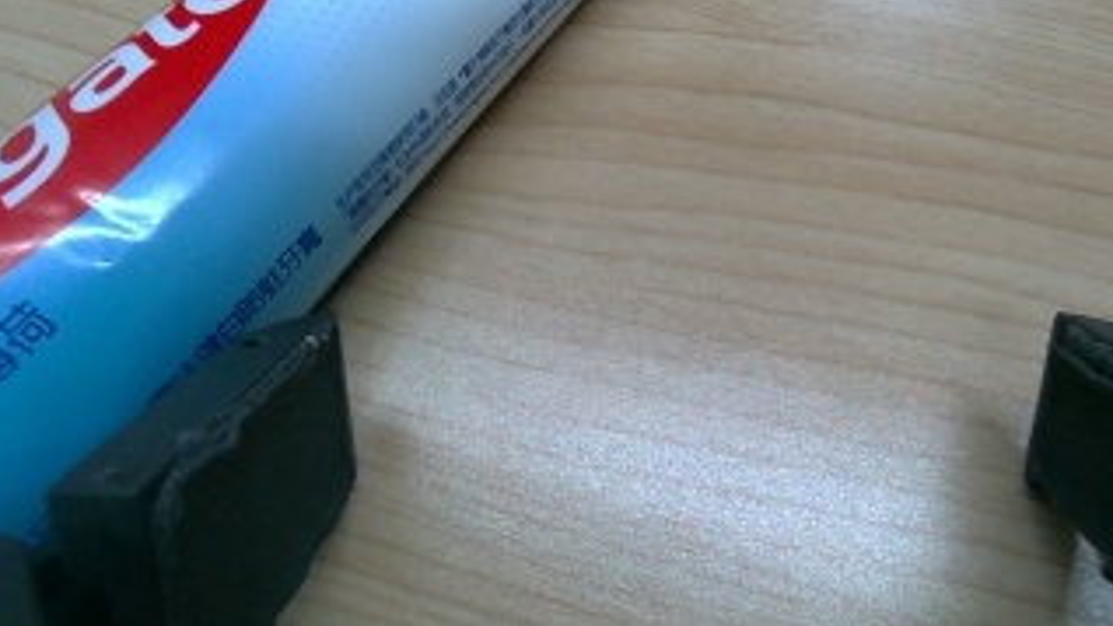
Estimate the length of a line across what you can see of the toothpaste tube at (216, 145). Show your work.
Real size ≈ 3.7 cm
Edge pixels: (128, 42), (330, 279)
Apparent size = √((330 − 128)² + (279 − 42)²) = 311 px
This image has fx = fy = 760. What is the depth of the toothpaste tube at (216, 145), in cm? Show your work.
Depth = focal length × real size ÷ apparent size = 760 × 3.7 ÷ 311 = 9.0 cm
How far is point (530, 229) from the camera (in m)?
0.119
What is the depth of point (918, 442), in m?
0.105
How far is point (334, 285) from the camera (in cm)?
11.5
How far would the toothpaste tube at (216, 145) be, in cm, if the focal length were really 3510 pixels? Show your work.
Depth = focal length × real size ÷ apparent size = 3510 × 3.7 ÷ 311 = 41.8 cm
